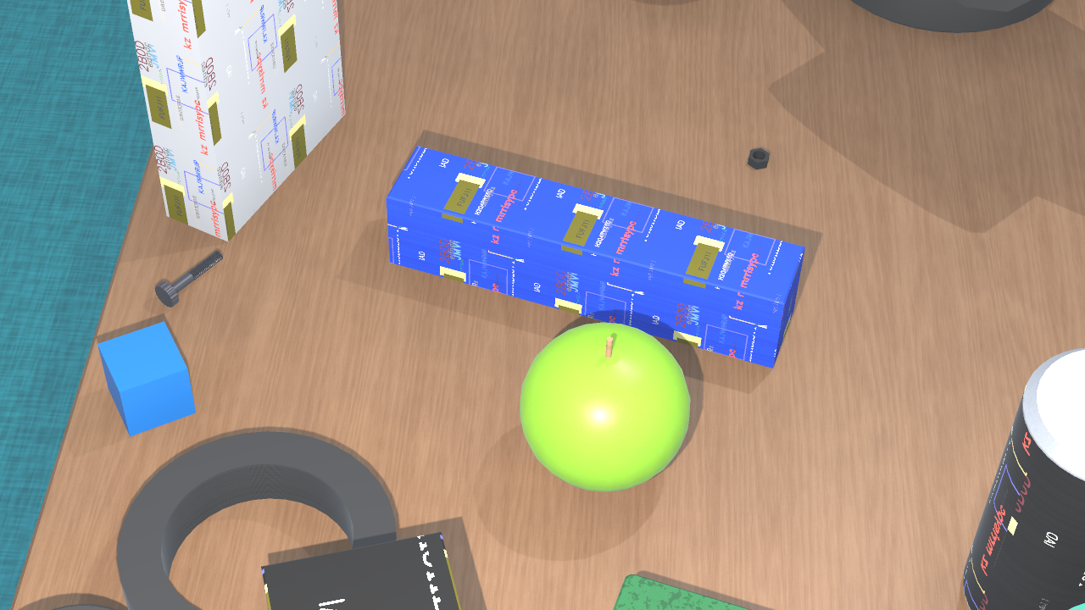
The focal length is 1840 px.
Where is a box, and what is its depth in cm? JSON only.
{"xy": [594, 255], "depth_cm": 81.3}
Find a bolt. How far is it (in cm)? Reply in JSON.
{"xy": [172, 290], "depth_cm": 83.7}
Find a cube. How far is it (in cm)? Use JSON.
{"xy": [147, 378], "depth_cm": 77.6}
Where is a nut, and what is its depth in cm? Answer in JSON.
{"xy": [758, 155], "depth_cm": 91.8}
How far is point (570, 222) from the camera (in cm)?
82.4
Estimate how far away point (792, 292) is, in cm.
82.0
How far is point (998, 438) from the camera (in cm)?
80.3
